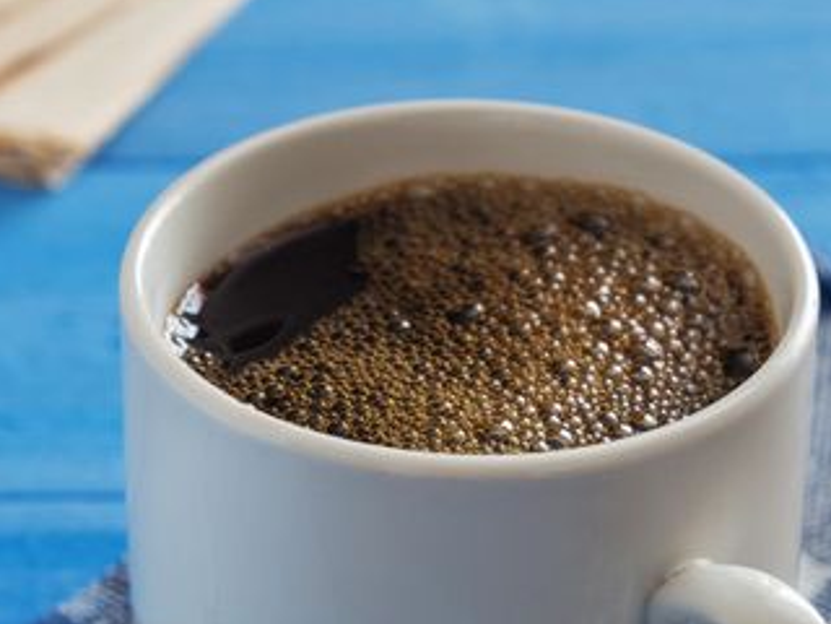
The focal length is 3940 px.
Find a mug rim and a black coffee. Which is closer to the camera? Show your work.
Mug rim: at (427, 456), depth ≈ 44.6 cm
Black coffee: at (479, 315), depth ≈ 49.7 cm
Depths: 44.6 < 49.7
Closer: mug rim
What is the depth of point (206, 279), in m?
0.506
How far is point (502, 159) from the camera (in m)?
0.525
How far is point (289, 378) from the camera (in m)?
0.482
